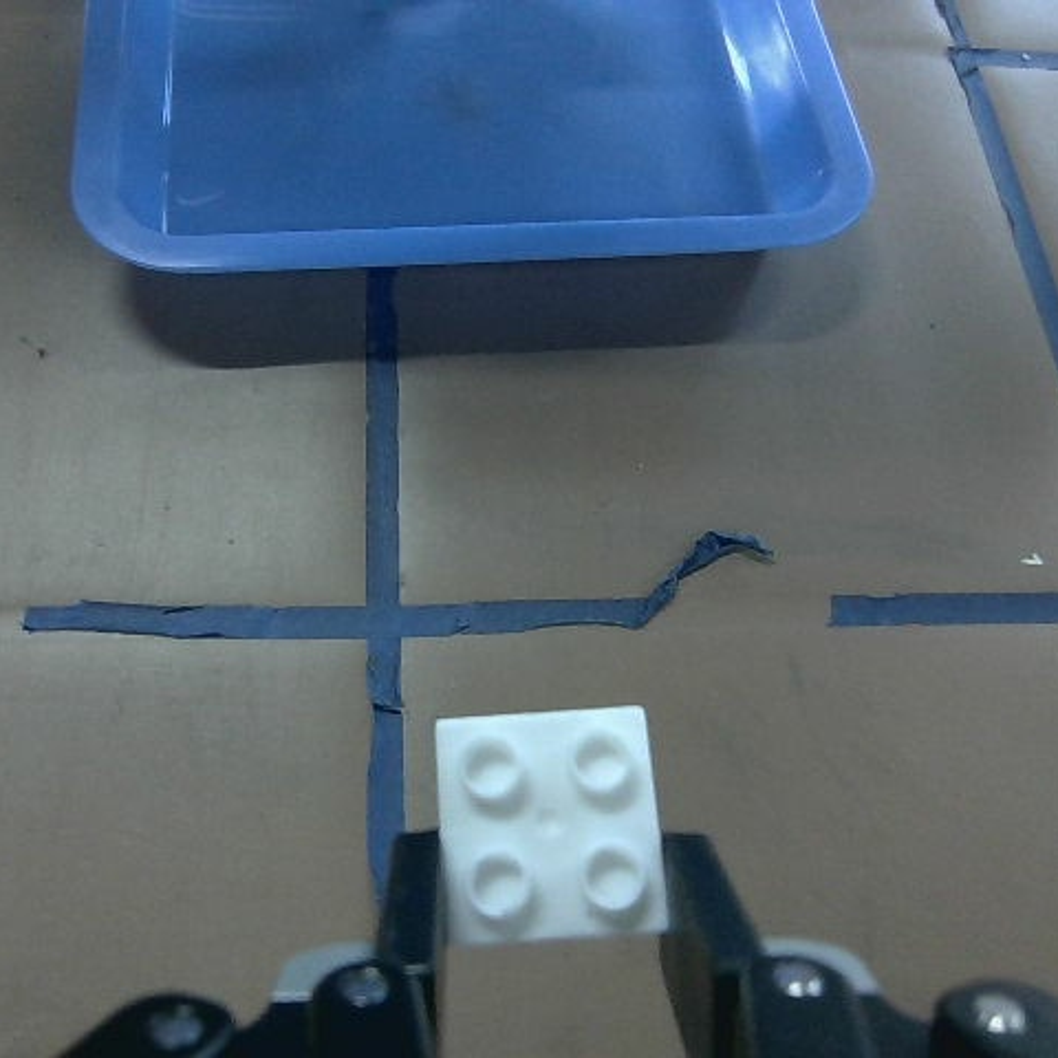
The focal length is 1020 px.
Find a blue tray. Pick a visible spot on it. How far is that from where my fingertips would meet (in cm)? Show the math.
Where the fingertips would meet: at (553, 905), depth ≈ 16.0 cm
Blue tray: at (258, 133), depth ≈ 37.5 cm
Ahead = object depth − fingertip depth = 37.5 − 16.0 = 21.5 cm
Right of the fingertips ≈ -9.4 cm
Down from the fingertips ≈ -20.3 cm
Straight-line distance = √(ahead² + right² + down²) = √(21.5² + (-9.4)² + (-20.3)²) = 31.0 cm
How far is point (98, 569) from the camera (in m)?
0.299
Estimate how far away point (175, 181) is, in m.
0.363
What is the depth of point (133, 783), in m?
0.273
